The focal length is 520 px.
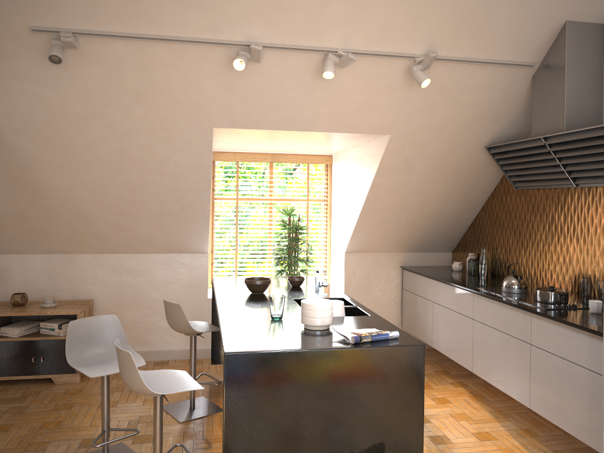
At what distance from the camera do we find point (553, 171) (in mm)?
3985

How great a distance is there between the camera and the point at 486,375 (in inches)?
160

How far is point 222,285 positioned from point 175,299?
118 centimetres

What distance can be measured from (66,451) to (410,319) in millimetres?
3455

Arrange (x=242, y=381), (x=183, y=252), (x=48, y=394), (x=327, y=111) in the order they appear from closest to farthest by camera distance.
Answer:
(x=242, y=381)
(x=327, y=111)
(x=48, y=394)
(x=183, y=252)

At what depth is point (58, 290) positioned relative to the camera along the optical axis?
512 centimetres

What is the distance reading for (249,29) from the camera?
3.44m

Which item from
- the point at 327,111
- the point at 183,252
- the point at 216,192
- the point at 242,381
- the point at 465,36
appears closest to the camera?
the point at 242,381

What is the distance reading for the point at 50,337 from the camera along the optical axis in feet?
14.9

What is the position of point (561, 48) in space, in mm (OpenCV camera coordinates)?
(1840, -1102, 3700)

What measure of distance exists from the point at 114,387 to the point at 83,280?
46.9 inches

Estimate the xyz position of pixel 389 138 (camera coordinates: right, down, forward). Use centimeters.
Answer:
(73, -55, 438)

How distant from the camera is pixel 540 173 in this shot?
422 cm

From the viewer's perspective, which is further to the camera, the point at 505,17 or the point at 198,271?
the point at 198,271

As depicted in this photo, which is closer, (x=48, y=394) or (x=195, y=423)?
(x=195, y=423)

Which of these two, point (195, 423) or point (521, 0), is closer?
point (521, 0)

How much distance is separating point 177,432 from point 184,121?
225 cm

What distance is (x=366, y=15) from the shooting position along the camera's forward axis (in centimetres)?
345

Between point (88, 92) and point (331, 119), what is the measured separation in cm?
181

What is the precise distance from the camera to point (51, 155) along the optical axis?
4103 mm

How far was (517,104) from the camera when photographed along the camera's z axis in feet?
13.9

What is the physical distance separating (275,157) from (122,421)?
3238mm

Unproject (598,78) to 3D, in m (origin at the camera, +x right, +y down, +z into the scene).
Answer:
(2.11, -0.90, 3.71)
